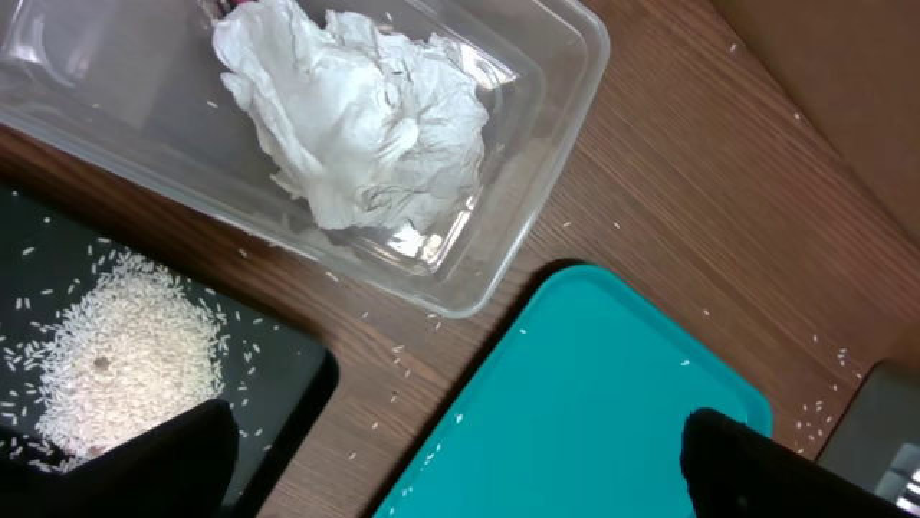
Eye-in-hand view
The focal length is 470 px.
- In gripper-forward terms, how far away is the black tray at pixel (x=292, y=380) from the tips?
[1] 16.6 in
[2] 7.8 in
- [2]
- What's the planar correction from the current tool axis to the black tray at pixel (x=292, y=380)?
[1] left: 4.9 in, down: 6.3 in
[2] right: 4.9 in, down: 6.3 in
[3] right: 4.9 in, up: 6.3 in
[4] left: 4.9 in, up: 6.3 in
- [1]
